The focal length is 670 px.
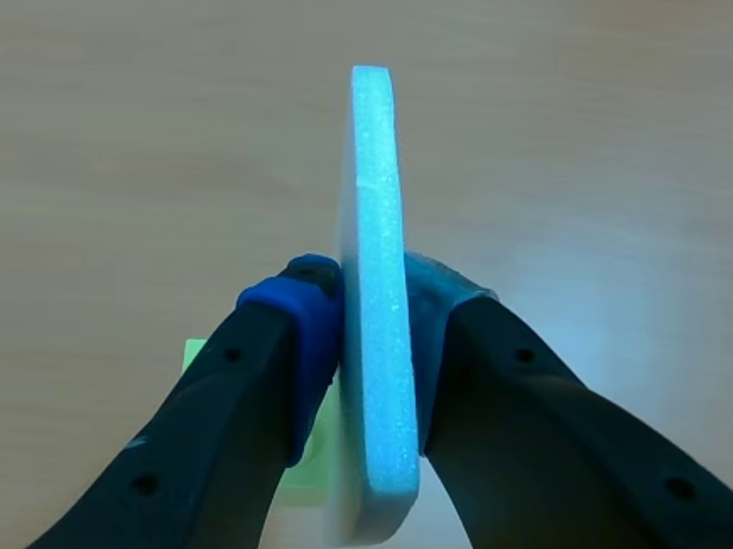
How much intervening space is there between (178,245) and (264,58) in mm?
92

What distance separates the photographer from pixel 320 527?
0.181 meters

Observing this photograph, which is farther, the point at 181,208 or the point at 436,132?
the point at 436,132

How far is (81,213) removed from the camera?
20.9 cm

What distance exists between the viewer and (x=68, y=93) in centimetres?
23.0

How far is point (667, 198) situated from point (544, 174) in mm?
50

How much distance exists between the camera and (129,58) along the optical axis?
0.799ft

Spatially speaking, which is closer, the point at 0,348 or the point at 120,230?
the point at 0,348

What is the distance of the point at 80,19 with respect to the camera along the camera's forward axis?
0.248 m

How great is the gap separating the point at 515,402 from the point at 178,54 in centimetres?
21.4

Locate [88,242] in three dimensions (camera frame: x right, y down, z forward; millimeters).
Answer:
(-89, -10, 205)

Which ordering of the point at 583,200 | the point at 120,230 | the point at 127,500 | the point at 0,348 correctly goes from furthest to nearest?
the point at 583,200, the point at 120,230, the point at 0,348, the point at 127,500

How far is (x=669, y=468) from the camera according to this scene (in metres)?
0.071

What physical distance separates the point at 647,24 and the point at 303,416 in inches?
11.46

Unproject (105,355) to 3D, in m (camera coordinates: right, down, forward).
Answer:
(-0.077, 0.024, 0.189)

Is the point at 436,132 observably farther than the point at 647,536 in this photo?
Yes

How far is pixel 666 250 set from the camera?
25.5 centimetres

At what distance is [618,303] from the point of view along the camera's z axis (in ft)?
0.783

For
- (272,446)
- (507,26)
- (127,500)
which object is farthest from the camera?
(507,26)

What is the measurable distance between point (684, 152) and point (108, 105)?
0.229 meters

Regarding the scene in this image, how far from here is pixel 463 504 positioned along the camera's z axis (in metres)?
0.102

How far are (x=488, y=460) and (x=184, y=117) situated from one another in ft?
0.606

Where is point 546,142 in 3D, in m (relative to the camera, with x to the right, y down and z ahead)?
(0.071, -0.052, 0.268)
